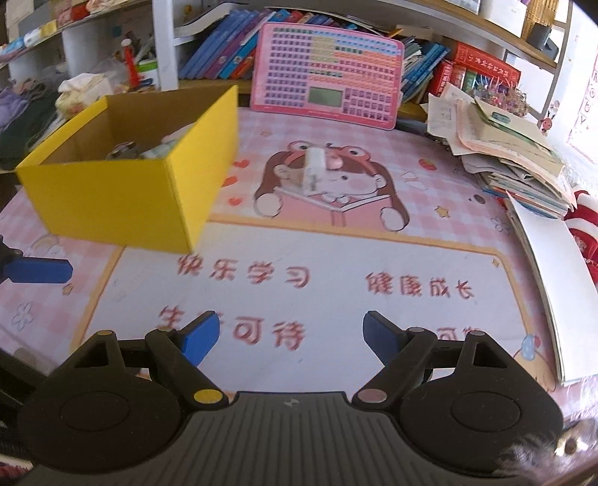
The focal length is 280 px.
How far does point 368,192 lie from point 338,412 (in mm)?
369

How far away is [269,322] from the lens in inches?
9.68

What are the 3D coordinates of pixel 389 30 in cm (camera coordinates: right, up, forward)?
(24.2, 53.0, 49.2)

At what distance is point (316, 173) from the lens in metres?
0.347

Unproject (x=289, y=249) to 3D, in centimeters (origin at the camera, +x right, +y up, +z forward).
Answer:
(0.0, -0.1, 30.4)

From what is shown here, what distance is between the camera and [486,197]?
41.8cm

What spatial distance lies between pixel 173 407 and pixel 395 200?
0.387m

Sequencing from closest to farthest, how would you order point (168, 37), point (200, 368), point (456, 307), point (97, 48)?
1. point (200, 368)
2. point (456, 307)
3. point (168, 37)
4. point (97, 48)

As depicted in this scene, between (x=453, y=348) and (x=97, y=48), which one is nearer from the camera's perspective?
(x=453, y=348)

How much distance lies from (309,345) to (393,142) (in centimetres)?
44.7

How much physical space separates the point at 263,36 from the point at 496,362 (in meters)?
0.654

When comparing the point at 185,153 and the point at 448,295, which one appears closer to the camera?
the point at 185,153

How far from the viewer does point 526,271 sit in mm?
305

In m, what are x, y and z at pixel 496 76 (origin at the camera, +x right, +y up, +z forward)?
(0.538, 0.448, 0.468)

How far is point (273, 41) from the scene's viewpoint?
0.480 meters

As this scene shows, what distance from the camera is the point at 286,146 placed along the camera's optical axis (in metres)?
0.454

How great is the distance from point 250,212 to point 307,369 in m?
0.198

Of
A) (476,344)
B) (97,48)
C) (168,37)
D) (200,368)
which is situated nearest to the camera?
(476,344)

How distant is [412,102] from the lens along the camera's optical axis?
0.593 meters

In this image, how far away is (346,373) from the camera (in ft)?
0.715

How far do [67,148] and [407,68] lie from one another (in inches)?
27.82

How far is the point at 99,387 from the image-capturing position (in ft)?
0.159

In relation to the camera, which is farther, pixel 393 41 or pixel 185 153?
pixel 393 41
